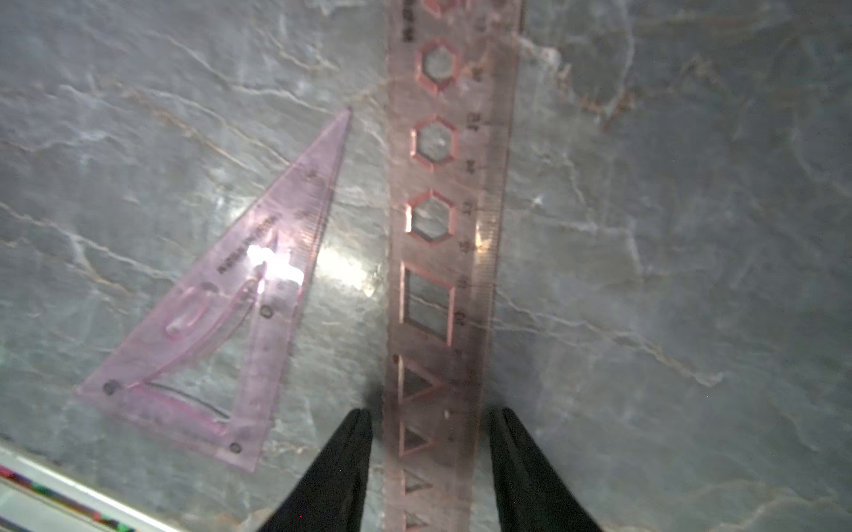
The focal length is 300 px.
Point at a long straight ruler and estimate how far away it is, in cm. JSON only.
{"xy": [451, 39], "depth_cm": 7.3}
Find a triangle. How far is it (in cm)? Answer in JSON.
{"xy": [246, 281], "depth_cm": 9.2}
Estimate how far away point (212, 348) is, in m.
0.098
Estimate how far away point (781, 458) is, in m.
0.097
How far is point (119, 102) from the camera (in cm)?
8.1
